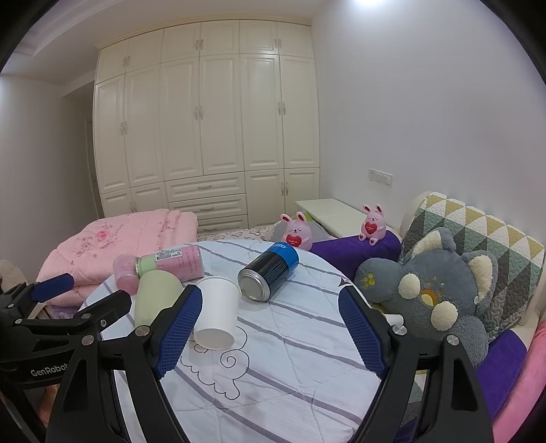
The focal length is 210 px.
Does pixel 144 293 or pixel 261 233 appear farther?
pixel 261 233

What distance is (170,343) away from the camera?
7.3 cm

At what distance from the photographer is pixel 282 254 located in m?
0.375

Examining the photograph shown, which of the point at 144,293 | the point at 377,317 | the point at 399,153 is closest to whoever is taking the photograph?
the point at 377,317

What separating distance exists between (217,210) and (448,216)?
6.236 feet

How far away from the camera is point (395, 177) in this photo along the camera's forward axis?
1095mm

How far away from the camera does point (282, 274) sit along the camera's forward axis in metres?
0.353

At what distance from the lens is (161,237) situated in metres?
1.090

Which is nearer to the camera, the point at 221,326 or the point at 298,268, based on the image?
the point at 221,326

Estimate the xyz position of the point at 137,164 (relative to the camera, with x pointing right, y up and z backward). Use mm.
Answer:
(-1279, 677, -1678)

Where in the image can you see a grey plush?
[433, 290]

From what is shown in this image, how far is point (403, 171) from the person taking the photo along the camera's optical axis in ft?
3.317

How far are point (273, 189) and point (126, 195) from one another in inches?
60.34

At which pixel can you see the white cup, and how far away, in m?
[215,312], 0.247 m

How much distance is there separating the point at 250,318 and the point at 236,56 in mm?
2234

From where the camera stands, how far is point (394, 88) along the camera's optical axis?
86.7 centimetres

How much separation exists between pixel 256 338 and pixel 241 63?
7.287 ft

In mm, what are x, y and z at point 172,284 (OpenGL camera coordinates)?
(-148, -77, -292)

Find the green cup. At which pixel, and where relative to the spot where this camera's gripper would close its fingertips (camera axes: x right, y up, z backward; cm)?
[153, 298], offset (-16.2, -5.4, -12.4)

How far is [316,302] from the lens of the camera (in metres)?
0.328
